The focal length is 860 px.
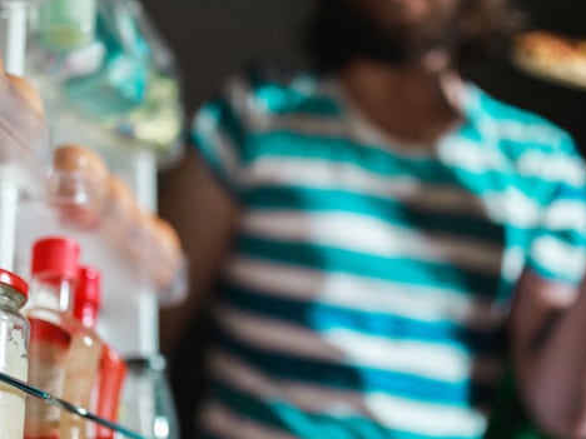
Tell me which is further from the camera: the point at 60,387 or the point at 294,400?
the point at 294,400

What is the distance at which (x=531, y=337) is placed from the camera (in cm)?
130

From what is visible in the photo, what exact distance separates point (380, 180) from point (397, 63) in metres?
0.21

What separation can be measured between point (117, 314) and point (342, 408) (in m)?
0.34

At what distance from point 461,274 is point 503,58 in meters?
1.28

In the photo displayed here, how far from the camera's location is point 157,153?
3.76ft

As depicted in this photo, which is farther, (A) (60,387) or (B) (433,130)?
(B) (433,130)

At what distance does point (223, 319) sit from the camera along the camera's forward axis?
4.36 ft

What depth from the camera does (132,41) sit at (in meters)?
0.98

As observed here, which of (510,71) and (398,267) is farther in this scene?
(510,71)

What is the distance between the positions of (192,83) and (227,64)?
12cm

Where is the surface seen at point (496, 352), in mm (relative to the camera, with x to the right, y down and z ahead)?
(305, 199, 1296)

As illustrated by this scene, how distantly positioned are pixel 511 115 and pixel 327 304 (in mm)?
467

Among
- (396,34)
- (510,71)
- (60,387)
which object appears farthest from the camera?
(510,71)

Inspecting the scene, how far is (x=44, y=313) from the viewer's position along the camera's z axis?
0.73 m

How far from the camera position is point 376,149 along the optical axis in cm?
133

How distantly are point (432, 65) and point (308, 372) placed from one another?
0.57 m

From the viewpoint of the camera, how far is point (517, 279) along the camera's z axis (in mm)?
1306

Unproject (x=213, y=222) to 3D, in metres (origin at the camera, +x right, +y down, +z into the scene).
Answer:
(-0.13, 0.00, 1.39)

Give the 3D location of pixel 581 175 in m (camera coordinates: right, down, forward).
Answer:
(0.46, -0.07, 1.36)

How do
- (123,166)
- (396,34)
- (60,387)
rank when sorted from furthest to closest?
(396,34), (123,166), (60,387)

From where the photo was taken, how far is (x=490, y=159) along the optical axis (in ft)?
4.34

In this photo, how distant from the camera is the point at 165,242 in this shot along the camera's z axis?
1001mm
